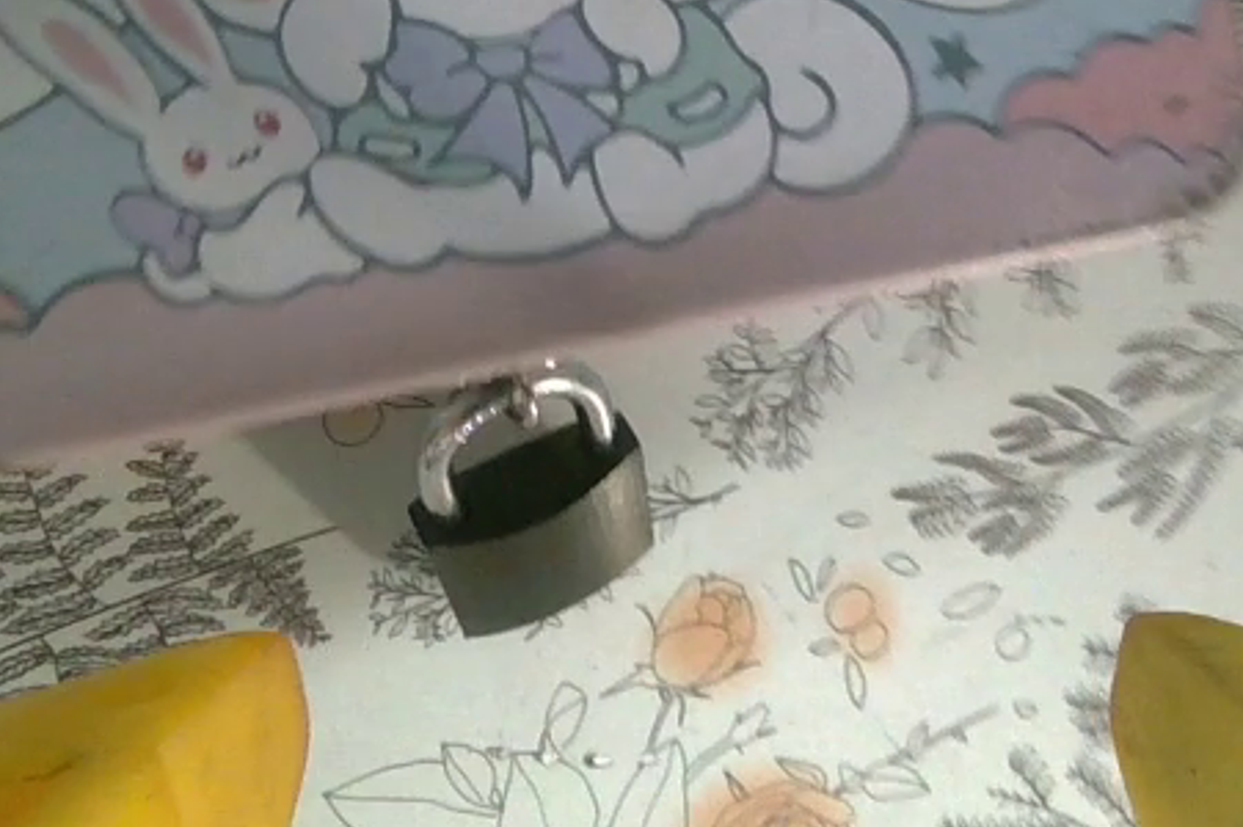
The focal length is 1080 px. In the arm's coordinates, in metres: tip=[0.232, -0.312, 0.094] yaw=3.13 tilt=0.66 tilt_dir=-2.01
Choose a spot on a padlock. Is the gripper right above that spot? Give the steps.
Padlock: pixel (527, 530)
Spot straight below the gripper: (575, 590)
Gap right in the picture ≈ -0.007 m
Gap up in the picture ≈ 0.009 m
Picture right, in the arm's axes = (cos(yaw), sin(yaw)) = (cos(3.13), sin(3.13)) = (-1.000, 0.012)
Picture up, in the arm's axes = (-sin(yaw), cos(yaw)) = (-0.012, -1.000)
Move = gap right × picture right + gap up × picture up = -0.007 × (-1.000, 0.012) + 0.009 × (-0.012, -1.000) = (0.007, -0.009) m
Goal = tip + move = (0.232, -0.312) + (0.007, -0.009) = (0.239, -0.321) m
Distance to move = √(0.007² + (-0.009)²) = 0.011 m
Lined up (within 0.02 m)? 0.011 < 0.02, so yes
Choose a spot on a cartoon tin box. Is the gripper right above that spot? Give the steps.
Cartoon tin box: pixel (321, 15)
Spot straight below the gripper: (575, 590)
Gap right in the picture ≈ -0.034 m
Gap up in the picture ≈ 0.059 m
Picture right, in the arm's axes = (cos(yaw), sin(yaw)) = (cos(3.13), sin(3.13)) = (-1.000, 0.012)
Picture up, in the arm's axes = (-sin(yaw), cos(yaw)) = (-0.012, -1.000)
Move = gap right × picture right + gap up × picture up = -0.034 × (-1.000, 0.012) + 0.059 × (-0.012, -1.000) = (0.033, -0.059) m
Goal = tip + move = (0.232, -0.312) + (0.033, -0.059) = (0.265, -0.371) m
Distance to move = √(0.033² + (-0.059)²) = 0.068 m
Lined up (within 0.02 m)? 0.068 ≥ 0.02, so no
